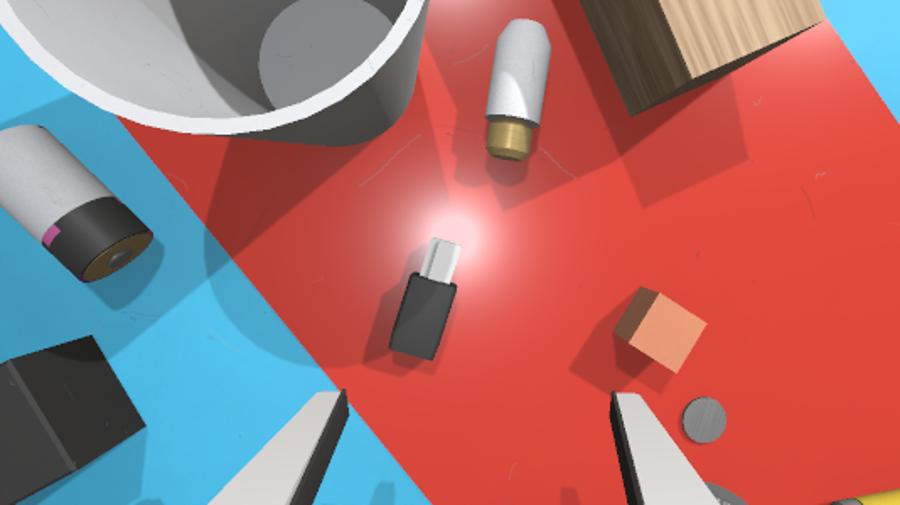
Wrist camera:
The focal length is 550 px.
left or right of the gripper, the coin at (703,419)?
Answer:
right
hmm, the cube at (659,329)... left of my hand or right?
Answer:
right
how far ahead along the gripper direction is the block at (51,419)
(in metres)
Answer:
roughly 0.030 metres
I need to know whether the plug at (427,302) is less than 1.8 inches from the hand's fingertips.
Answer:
no
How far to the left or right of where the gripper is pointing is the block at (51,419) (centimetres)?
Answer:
left by 13.2 centimetres
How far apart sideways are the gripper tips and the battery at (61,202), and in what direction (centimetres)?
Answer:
left by 13.8 centimetres
